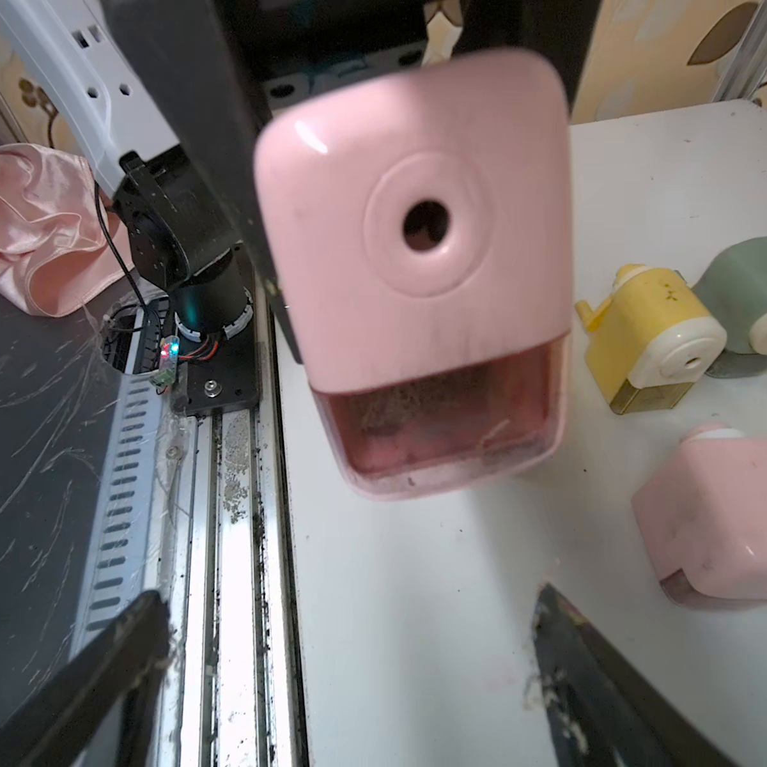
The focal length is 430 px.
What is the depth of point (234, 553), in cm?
28.3
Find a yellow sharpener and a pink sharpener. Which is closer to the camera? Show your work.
Yellow sharpener: pixel (655, 333), depth ≈ 27.9 cm
Pink sharpener: pixel (412, 171), depth ≈ 6.8 cm
Compare the depths: 6.8 < 27.9
Answer: pink sharpener
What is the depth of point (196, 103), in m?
0.087
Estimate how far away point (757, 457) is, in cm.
21.8
